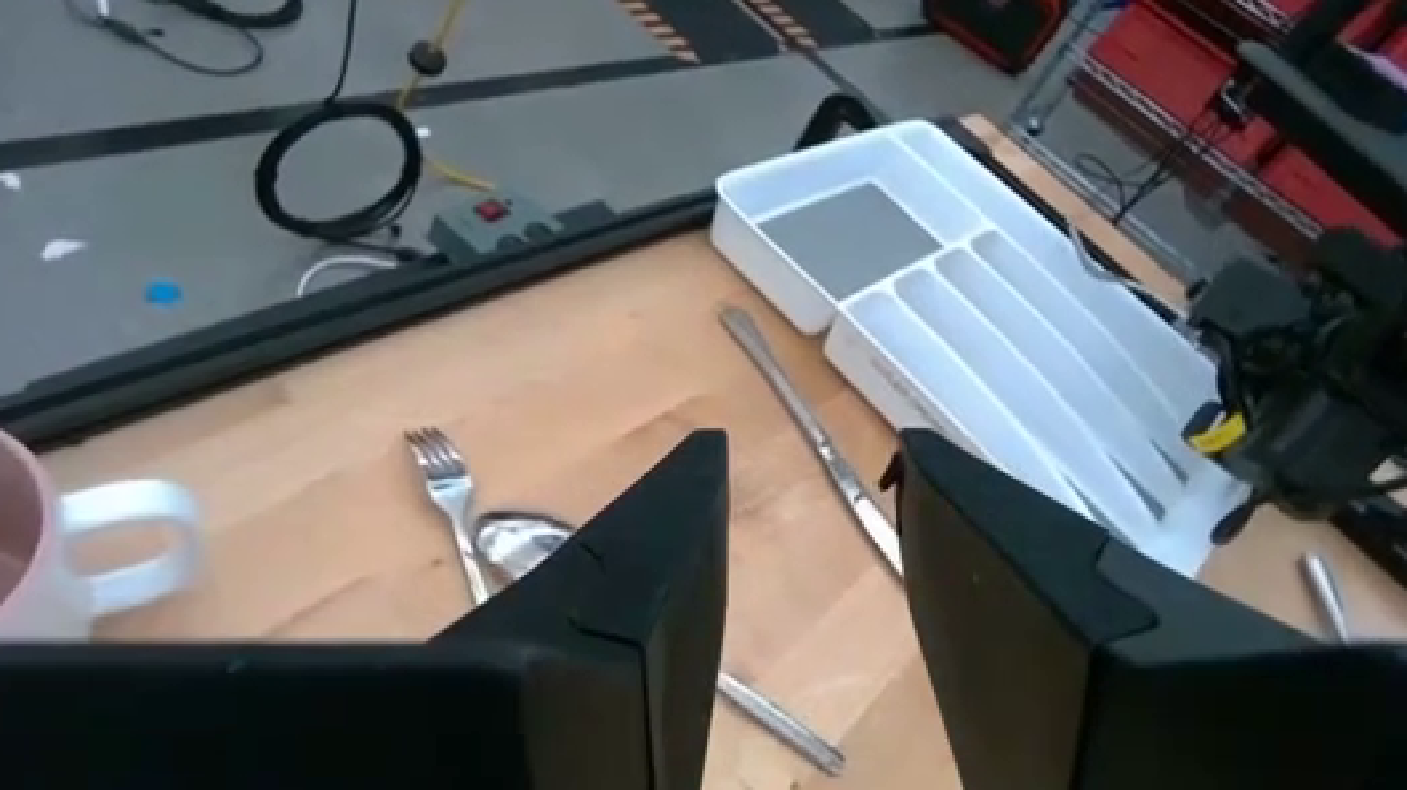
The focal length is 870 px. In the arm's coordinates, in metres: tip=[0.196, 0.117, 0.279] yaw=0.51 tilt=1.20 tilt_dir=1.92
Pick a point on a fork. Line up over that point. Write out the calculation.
Fork: at (440, 461)
Going straight down, the gripper lands: below the image
Offset right in the image ~ -0.047 m
Offset up in the image ~ 0.190 m
Image right, in the arm's axes = (cos(yaw), sin(yaw)) = (cos(0.51), sin(0.51)) = (0.873, 0.488)
Image up, in the arm's axes = (-sin(yaw), cos(yaw)) = (-0.488, 0.873)
Move = offset right * image right + offset up * image up = -0.047 * (0.873, 0.488) + 0.190 * (-0.488, 0.873) = (-0.134, 0.143) m
Target = tip + move = (0.196, 0.117) + (-0.134, 0.143) = (0.062, 0.260) m
Distance to move = sqrt((-0.134)**2 + 0.143**2) = 0.196 m
Lined up before moving (within 0.02 m)? 0.196 >= 0.02, so no
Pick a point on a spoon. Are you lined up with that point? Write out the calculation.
Spoon: at (522, 535)
Going straight down, the gripper lands: below the image
Offset right in the image ~ -0.001 m
Offset up in the image ~ 0.162 m
Image right, in the arm's axes = (cos(yaw), sin(yaw)) = (cos(0.51), sin(0.51)) = (0.873, 0.488)
Image up, in the arm's axes = (-sin(yaw), cos(yaw)) = (-0.488, 0.873)
Move = offset right * image right + offset up * image up = -0.001 * (0.873, 0.488) + 0.162 * (-0.488, 0.873) = (-0.080, 0.141) m
Target = tip + move = (0.196, 0.117) + (-0.080, 0.141) = (0.116, 0.258) m
Distance to move = sqrt((-0.080)**2 + 0.141**2) = 0.162 m
Lined up (within 0.02 m)? 0.162 >= 0.02, so no
